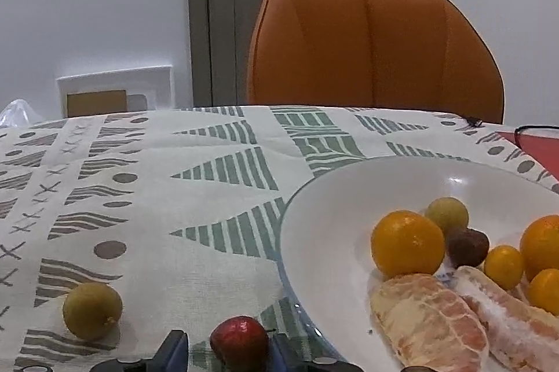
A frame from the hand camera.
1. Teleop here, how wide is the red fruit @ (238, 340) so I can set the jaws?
22 mm.
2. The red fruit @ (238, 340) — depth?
165 mm.
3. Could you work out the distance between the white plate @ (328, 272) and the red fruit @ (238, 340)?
57 mm.
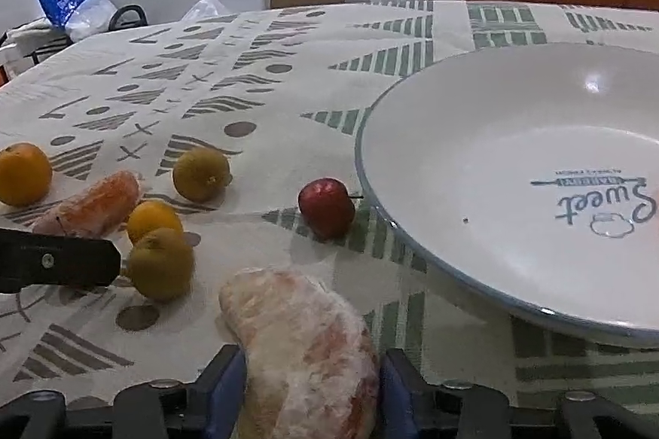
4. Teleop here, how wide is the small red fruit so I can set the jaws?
20 mm.
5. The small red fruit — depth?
222 mm.
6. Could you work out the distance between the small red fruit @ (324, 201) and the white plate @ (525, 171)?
94 mm.
